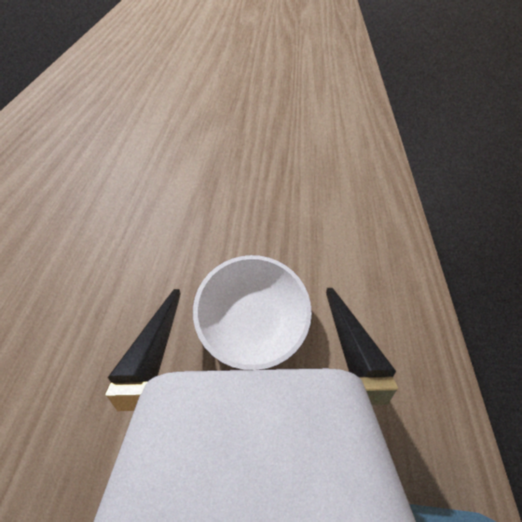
[request] I need to line up with the bowl at (x=252, y=312). How far sideways?
[reply] Left 0.2 centimetres.
[request] Sideways, where's pixel (x=307, y=65) compared to the fingertips?
[reply] Right 9.2 centimetres.
[request] On which side, left or right, of the fingers is pixel (x=212, y=127)?
[reply] Left.
[request] In this wrist-cam shot, is pixel (x=321, y=71) on the left or the right side of the fingers?
[reply] Right.
